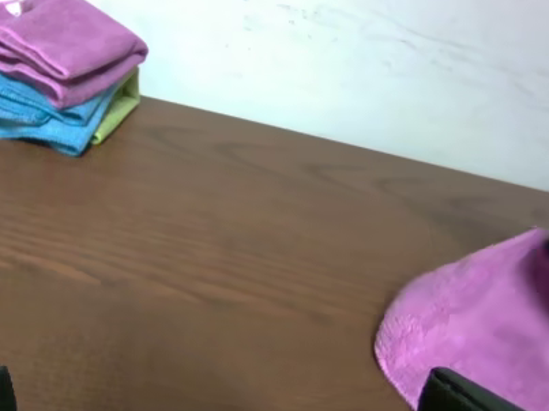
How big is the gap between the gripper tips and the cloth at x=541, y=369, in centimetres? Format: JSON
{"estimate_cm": 37.2}

